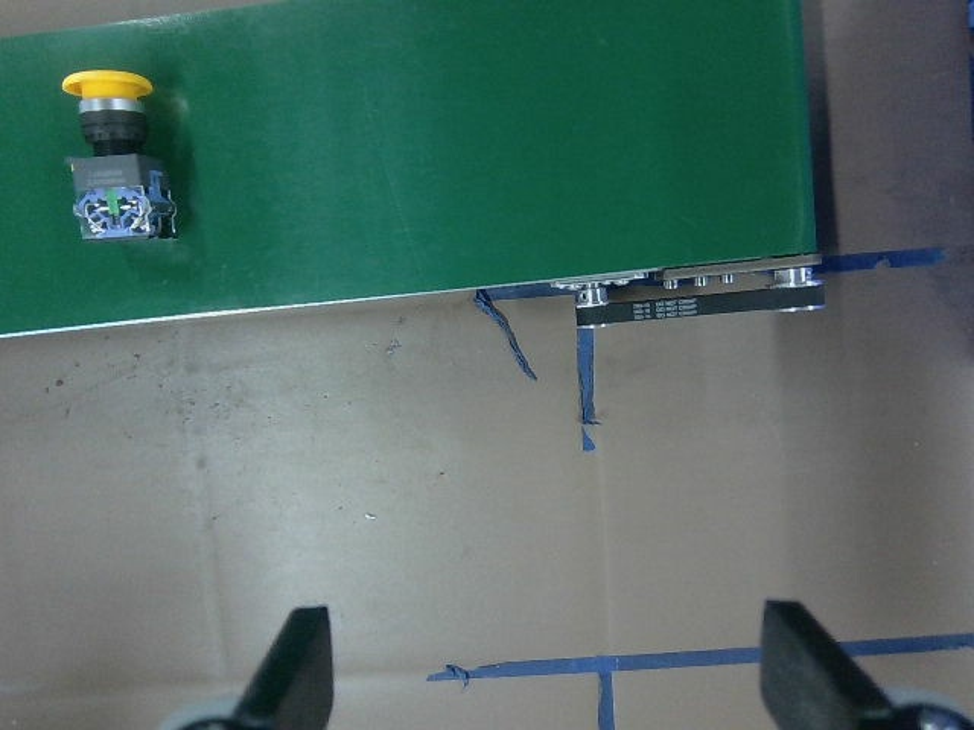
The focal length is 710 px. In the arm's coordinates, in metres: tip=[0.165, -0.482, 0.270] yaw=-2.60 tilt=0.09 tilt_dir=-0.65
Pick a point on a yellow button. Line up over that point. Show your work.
Yellow button: at (89, 84)
Where the gripper would land: (526, 445)
Offset right in the image: about -0.210 m
Offset up in the image: about 0.194 m
Image right, in the arm's axes = (cos(yaw), sin(yaw)) = (cos(-2.60), sin(-2.60)) = (-0.857, -0.516)
Image up, in the arm's axes = (-sin(yaw), cos(yaw)) = (0.516, -0.857)
Move = offset right * image right + offset up * image up = -0.210 * (-0.857, -0.516) + 0.194 * (0.516, -0.857) = (0.280, -0.058) m
New position = tip + move = (0.165, -0.482) + (0.280, -0.058) = (0.445, -0.540) m
Length of the move = sqrt(0.280^2 + (-0.058)^2) = 0.286 m
Lined up before moving (within 0.02 m)? 0.286 >= 0.02, so no
